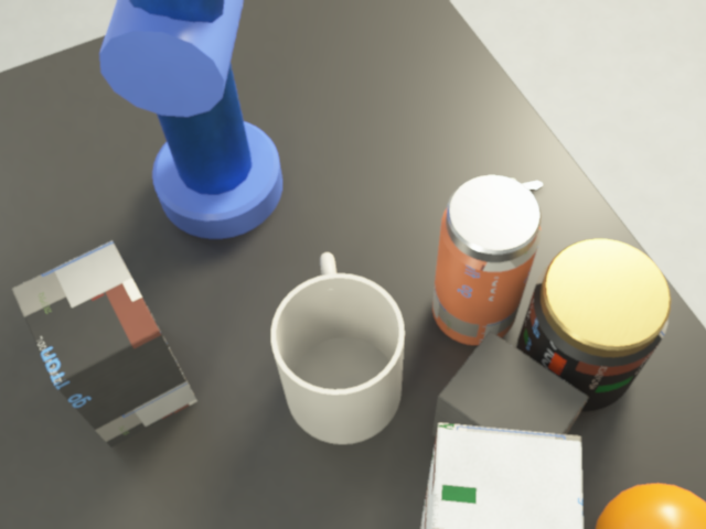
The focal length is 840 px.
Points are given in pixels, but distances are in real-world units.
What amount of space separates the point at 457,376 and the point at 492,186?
0.12 meters

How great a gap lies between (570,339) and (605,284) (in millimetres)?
44

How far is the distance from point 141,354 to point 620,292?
30.6cm

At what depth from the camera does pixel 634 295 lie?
53.3 centimetres

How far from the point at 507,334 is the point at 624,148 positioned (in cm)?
109.7

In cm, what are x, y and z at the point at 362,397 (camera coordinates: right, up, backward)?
(0.6, -8.4, -53.0)

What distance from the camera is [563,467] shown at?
300 mm

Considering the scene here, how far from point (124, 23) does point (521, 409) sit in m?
0.34

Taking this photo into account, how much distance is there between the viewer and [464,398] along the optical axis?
1.756ft

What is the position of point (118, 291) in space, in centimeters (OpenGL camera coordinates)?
(-14.8, -1.7, -53.1)

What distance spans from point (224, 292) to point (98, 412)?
15.0cm

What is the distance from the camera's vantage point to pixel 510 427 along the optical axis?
52.5 centimetres

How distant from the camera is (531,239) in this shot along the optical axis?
0.52 metres

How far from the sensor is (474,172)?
2.358 ft

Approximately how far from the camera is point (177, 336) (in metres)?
0.65

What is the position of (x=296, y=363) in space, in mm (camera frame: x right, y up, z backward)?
(-42, -74, -628)

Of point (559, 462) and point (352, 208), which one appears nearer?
point (559, 462)

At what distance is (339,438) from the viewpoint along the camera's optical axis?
23.28 inches

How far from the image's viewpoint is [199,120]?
59.4 centimetres
